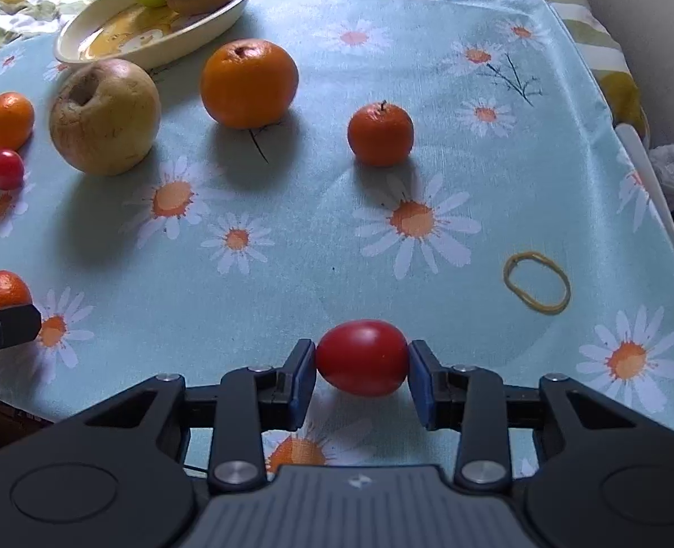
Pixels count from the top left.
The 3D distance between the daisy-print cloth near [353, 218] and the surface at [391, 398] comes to 9.2 centimetres.
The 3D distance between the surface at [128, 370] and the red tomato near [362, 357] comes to 11.6 centimetres.
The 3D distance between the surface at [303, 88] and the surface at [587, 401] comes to 25.3 centimetres.
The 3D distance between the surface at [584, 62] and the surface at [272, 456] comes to 33.8 centimetres.
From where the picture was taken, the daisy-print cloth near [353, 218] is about 21.2 centimetres away.
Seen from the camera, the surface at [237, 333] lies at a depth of 18.5 centimetres.
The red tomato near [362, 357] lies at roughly 13.2 centimetres from the camera.
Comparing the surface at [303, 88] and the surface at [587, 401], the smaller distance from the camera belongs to the surface at [587, 401].
